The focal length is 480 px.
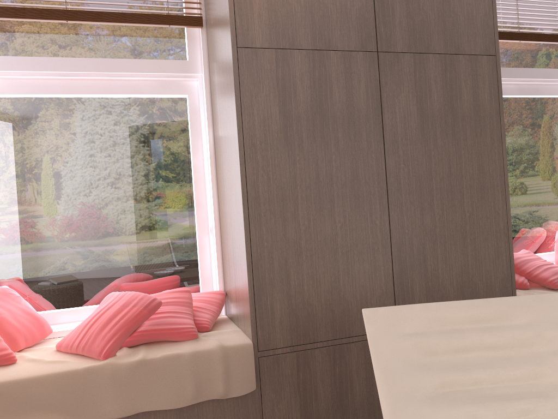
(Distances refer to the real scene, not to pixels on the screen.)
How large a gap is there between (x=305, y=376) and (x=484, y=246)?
111cm

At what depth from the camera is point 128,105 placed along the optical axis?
104 inches

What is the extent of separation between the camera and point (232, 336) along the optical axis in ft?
7.16

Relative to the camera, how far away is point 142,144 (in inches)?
105

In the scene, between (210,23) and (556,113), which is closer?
(210,23)

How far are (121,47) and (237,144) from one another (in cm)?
101

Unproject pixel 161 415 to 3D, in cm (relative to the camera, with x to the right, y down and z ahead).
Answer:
(-48, 84, 197)

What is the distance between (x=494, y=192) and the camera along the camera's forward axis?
2.46 m

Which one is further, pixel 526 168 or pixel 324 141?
pixel 526 168

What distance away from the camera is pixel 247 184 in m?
2.09

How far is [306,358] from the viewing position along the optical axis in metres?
2.15

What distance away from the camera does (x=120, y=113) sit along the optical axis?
8.63 feet

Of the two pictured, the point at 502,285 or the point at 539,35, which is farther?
the point at 539,35

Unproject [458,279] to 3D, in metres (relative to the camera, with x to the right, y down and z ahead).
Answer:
(0.89, 0.35, 2.39)

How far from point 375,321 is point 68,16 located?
2.10 meters

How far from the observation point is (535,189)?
3438 mm

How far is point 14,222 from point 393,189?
1.91 meters

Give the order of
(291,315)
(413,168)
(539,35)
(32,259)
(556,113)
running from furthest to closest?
1. (556,113)
2. (539,35)
3. (32,259)
4. (413,168)
5. (291,315)

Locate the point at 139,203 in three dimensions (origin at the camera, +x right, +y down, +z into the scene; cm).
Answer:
(-76, -3, 265)

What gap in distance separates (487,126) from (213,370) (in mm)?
1780

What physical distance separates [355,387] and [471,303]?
2.97ft

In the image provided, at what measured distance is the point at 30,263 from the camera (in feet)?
8.16

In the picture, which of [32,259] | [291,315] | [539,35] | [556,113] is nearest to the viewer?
[291,315]
